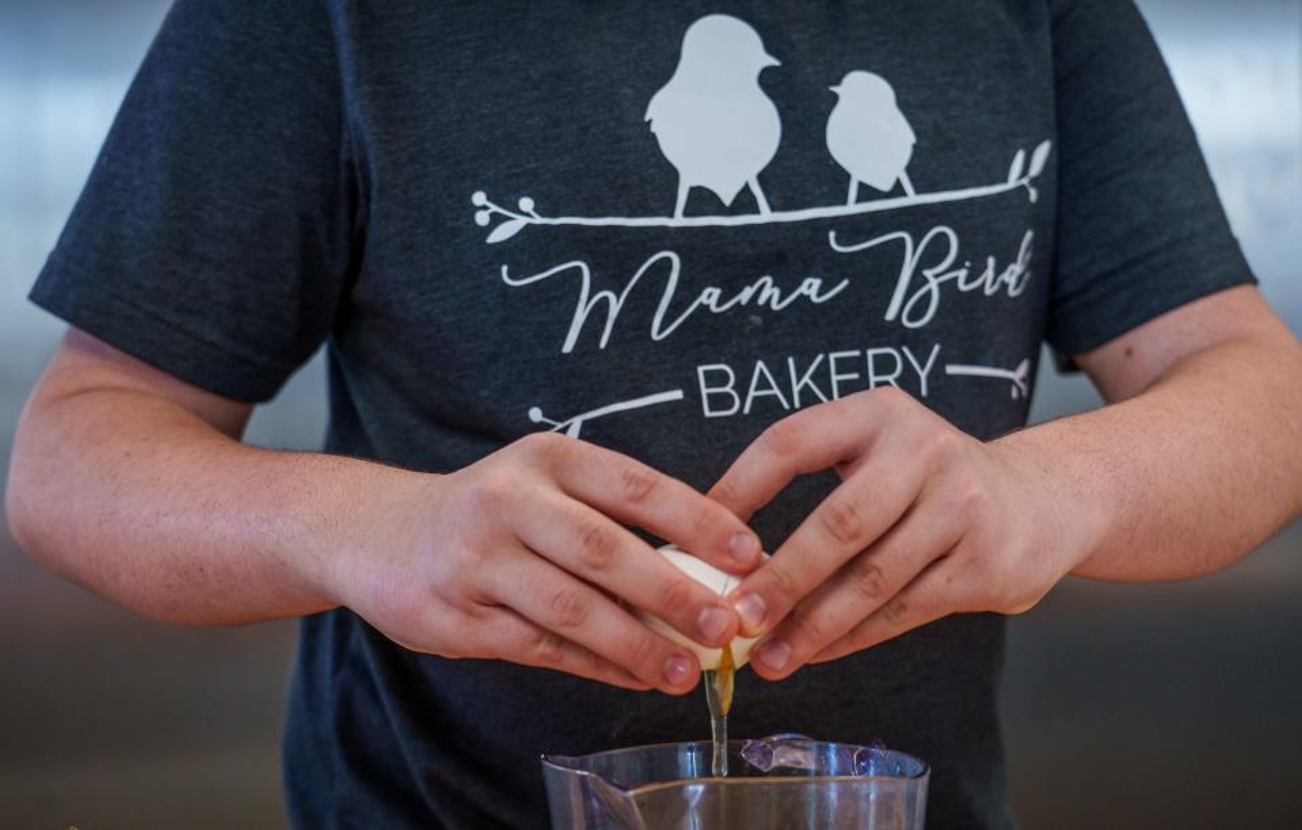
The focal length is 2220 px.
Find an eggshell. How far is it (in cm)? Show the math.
Pixel: (714, 585)
Edges: (673, 545), (718, 666)
Size in the image = √((718 − 673)² + (666 − 545)²) = 129 px
Physical size ≈ 5.0 cm
Distance = focal length × physical size / size in the image = 2220 × 5.0 / 129 = 86.0 cm
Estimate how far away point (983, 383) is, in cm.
111.4
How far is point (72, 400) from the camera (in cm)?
104.0
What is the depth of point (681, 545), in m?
0.854
